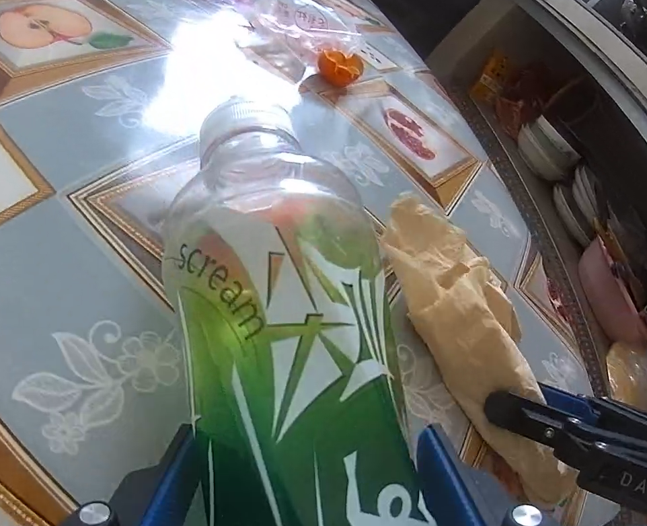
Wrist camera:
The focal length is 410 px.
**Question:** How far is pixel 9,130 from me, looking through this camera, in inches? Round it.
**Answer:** Roughly 6in.

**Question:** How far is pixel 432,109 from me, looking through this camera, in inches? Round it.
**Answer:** Roughly 16in.

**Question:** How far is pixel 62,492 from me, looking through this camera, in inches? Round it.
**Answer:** Roughly 4in.

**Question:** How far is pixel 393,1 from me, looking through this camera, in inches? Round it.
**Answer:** Roughly 52in.

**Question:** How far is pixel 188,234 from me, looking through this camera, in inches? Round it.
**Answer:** Roughly 5in.

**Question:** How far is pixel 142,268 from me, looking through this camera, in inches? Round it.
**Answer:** Roughly 6in.

